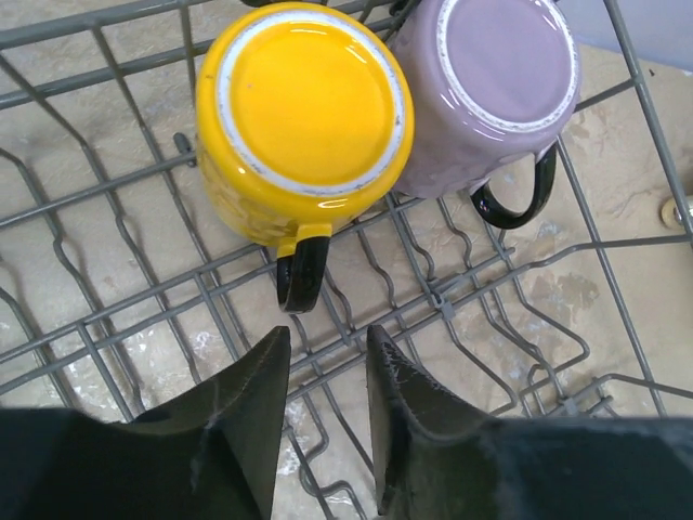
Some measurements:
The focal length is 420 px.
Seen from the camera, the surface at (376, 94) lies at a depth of 6.2 inches.
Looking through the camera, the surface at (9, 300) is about 7.8 inches away.
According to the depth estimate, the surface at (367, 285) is 10.0 inches from the camera.
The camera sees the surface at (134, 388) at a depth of 8.4 inches.
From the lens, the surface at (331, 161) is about 6.0 inches away.
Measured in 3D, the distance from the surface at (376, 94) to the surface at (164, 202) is 5.1 inches.
